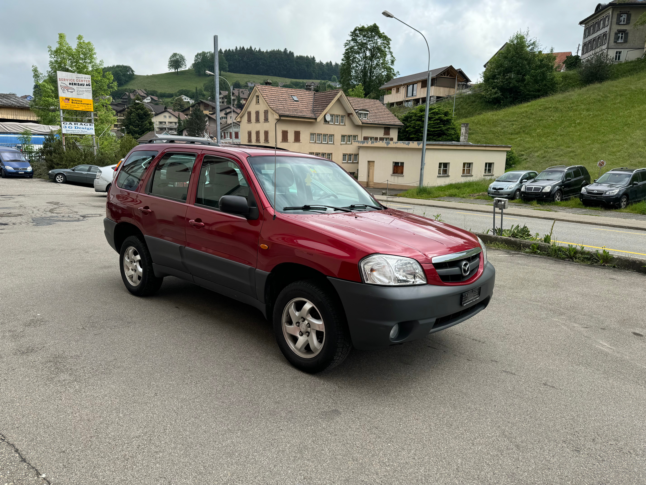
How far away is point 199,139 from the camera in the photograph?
19.3ft

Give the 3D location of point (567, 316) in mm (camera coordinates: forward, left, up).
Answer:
(5410, -2872, -862)

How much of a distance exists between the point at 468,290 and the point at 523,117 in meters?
58.0

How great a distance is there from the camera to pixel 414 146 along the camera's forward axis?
123 ft

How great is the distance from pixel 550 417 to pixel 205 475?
2326 millimetres

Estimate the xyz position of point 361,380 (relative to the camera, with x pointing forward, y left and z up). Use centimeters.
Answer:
(371, -31, -111)

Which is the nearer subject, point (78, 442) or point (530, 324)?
point (78, 442)

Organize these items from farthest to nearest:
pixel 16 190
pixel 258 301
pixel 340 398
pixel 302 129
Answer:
pixel 302 129, pixel 16 190, pixel 258 301, pixel 340 398

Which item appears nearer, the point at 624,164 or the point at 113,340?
the point at 113,340

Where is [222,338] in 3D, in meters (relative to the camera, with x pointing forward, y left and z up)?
(4.52, 0.99, -0.94)

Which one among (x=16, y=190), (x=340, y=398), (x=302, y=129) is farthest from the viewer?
(x=302, y=129)

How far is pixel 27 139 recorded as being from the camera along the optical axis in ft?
141

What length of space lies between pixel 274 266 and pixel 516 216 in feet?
50.3

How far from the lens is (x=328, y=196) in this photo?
4609 millimetres

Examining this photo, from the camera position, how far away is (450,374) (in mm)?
3830

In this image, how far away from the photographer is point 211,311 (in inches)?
210

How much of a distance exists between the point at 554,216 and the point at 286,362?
15.8 m

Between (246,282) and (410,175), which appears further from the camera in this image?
(410,175)

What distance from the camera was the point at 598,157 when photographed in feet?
129

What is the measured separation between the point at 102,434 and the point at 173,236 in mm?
2436

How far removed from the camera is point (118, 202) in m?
5.81

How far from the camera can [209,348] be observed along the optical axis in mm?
4277

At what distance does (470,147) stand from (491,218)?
22819 mm
